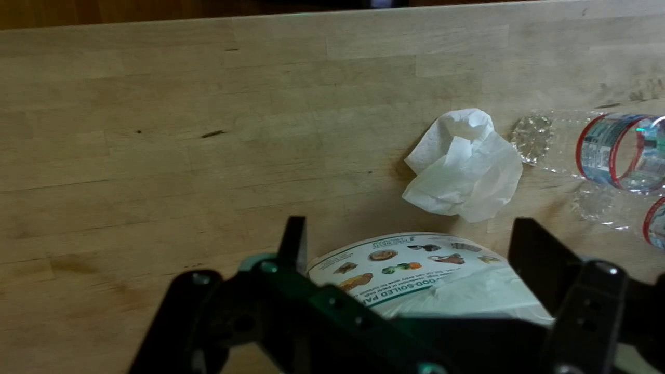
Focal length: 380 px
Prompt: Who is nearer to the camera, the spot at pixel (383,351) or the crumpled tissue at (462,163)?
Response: The spot at pixel (383,351)

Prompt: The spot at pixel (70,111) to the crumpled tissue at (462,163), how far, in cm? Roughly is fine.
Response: 37 cm

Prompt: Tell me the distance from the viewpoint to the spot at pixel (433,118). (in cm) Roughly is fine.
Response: 40 cm

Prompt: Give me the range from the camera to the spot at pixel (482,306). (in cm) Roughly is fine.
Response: 23 cm

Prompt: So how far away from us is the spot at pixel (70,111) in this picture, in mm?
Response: 342 mm

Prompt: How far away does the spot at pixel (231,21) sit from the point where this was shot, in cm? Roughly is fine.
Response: 35 cm

